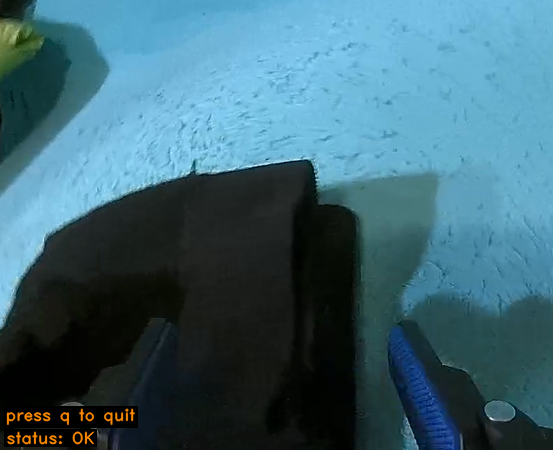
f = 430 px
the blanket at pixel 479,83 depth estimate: 23.4 centimetres.
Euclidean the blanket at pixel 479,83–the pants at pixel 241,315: 19.9 centimetres.
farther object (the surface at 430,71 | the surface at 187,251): The surface at 430,71.
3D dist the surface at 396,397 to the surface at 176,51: 54.1 centimetres.
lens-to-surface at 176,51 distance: 55.5 centimetres.
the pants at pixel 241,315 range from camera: 15.3 centimetres.
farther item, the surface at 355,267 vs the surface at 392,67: The surface at 392,67.
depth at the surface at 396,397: 14.8 centimetres.
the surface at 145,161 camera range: 35.4 centimetres.
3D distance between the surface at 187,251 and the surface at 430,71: 20.0 centimetres.
